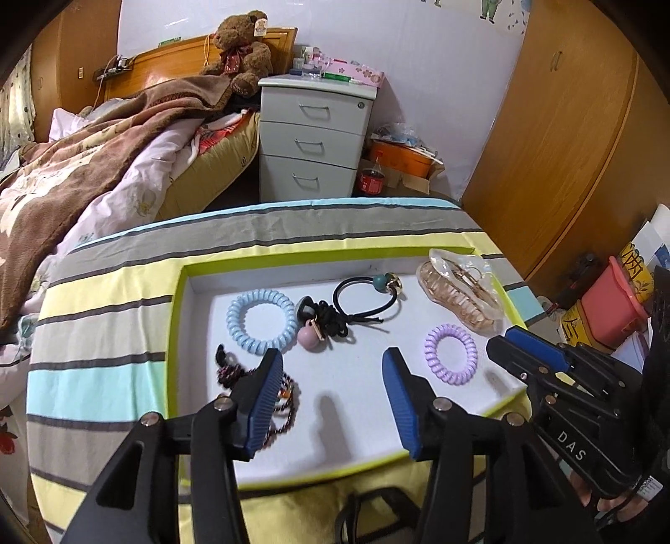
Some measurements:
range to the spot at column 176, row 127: 20in
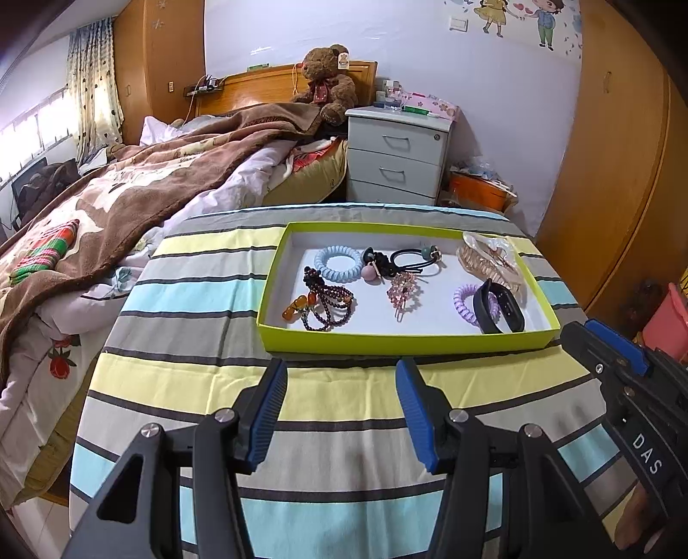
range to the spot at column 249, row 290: 10in
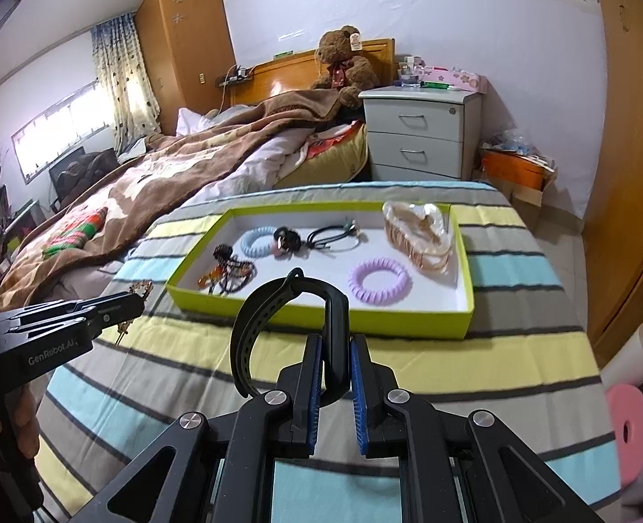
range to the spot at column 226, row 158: 36in
